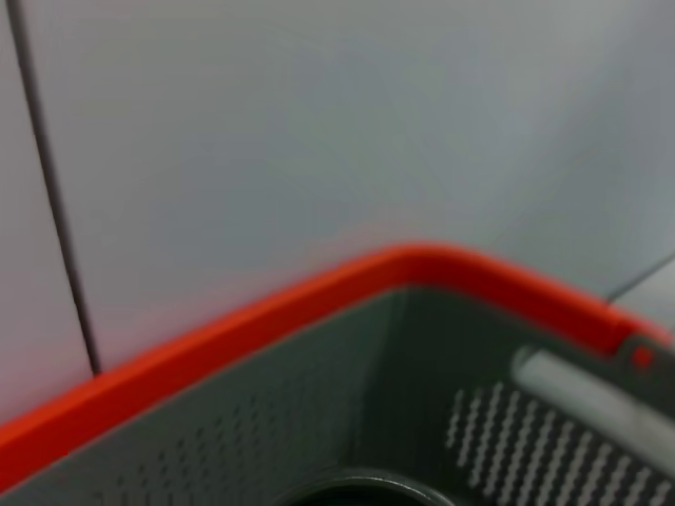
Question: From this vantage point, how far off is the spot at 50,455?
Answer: 24.5 cm

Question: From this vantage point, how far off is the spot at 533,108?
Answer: 38.3 cm

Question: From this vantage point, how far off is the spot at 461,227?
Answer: 39.1 cm

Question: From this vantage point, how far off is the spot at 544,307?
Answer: 31.2 cm

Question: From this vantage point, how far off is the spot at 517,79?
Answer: 36.0 cm

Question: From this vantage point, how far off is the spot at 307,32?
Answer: 25.5 cm

